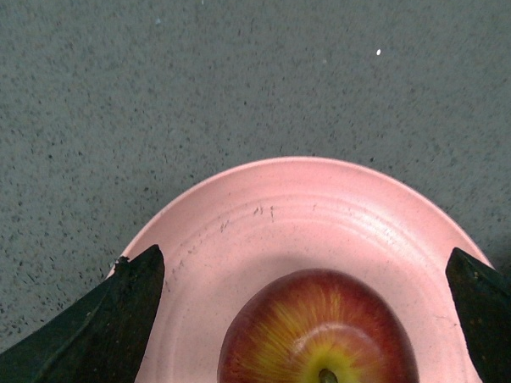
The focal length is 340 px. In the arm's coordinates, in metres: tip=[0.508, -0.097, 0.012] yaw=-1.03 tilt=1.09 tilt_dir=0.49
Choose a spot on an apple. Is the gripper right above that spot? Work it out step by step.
Apple: pixel (317, 341)
Going straight down, the gripper lands at: (289, 289)
Error right in the picture ~ 0.008 m
Error up in the picture ~ -0.019 m
Picture right, in the arm's axes = (cos(yaw), sin(yaw)) = (cos(-1.03), sin(-1.03)) = (0.515, -0.857)
Picture up, in the arm's axes = (-sin(yaw), cos(yaw)) = (0.857, 0.515)
Move = error right * picture right + error up * picture up = 0.008 * (0.515, -0.857) + (-0.019) * (0.857, 0.515) = (-0.012, -0.017) m
Goal = tip + move = (0.508, -0.097) + (-0.012, -0.017) = (0.496, -0.114) m
Length of the move = sqrt((-0.012)**2 + (-0.017)**2) = 0.021 m
Lined up (within 0.02 m)? 0.021 >= 0.02, so no
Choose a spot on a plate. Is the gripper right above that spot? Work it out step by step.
Plate: pixel (288, 205)
Going straight down, the gripper lands at: (289, 289)
Error right in the picture ~ 0.009 m
Error up in the picture ~ 0.067 m
Picture right, in the arm's axes = (cos(yaw), sin(yaw)) = (cos(-1.03), sin(-1.03)) = (0.515, -0.857)
Picture up, in the arm's axes = (-sin(yaw), cos(yaw)) = (0.857, 0.515)
Move = error right * picture right + error up * picture up = 0.009 * (0.515, -0.857) + 0.067 * (0.857, 0.515) = (0.062, 0.027) m
Goal = tip + move = (0.508, -0.097) + (0.062, 0.027) = (0.570, -0.070) m
Length of the move = sqrt(0.062**2 + 0.027**2) = 0.068 m
Lined up (within 0.02 m)? 0.068 >= 0.02, so no
